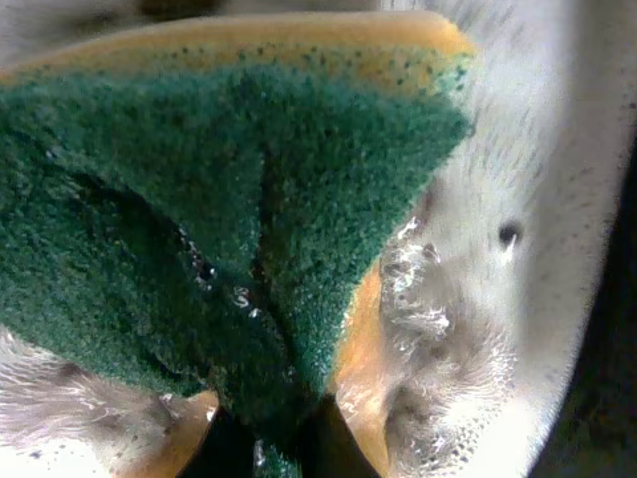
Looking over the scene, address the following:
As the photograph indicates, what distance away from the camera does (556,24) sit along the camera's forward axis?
8.6cm

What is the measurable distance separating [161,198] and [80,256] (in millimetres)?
16

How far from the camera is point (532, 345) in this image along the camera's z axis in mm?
107

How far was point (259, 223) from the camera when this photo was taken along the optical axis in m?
0.07

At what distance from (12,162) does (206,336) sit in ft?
0.13

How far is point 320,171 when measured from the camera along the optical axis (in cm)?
6.5

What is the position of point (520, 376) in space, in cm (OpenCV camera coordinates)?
(5.0, 3.4, 11.0)

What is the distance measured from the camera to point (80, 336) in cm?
7.0

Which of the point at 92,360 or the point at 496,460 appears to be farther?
the point at 496,460

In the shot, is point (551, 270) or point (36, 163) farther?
point (551, 270)

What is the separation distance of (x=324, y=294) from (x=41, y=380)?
0.208 feet

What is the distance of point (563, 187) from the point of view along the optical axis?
0.317 feet

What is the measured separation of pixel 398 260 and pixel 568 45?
0.05 meters

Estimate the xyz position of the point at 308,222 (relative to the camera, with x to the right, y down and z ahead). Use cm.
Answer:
(-0.2, -0.3, 6.8)

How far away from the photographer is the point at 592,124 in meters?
0.09

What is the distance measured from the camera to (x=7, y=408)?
0.08 m

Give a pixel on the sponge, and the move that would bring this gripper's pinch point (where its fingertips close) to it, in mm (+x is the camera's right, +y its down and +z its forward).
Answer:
(189, 227), offset (-11, -36, -29)

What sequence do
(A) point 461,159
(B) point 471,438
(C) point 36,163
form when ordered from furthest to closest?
1. (B) point 471,438
2. (A) point 461,159
3. (C) point 36,163
